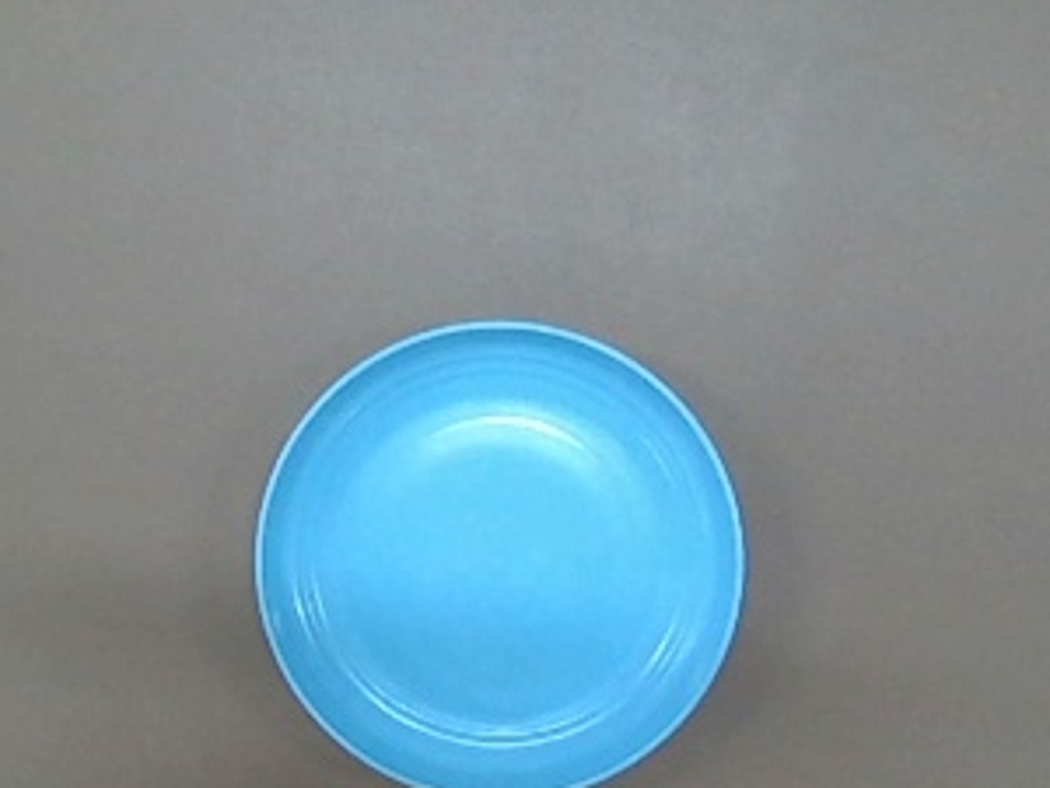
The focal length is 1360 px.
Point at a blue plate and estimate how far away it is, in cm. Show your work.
Position in the image: (495, 516)
Endpoints: (257, 562), (743, 562)
Size in pixels = 743 − 257 = 486 px
True size ≈ 19.7 cm
Depth = focal length × true size ÷ size in pixels = 1360 × 19.7 ÷ 486 = 55.1 cm
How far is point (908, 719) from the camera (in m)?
0.57
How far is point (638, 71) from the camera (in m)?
0.54
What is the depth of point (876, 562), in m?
0.56
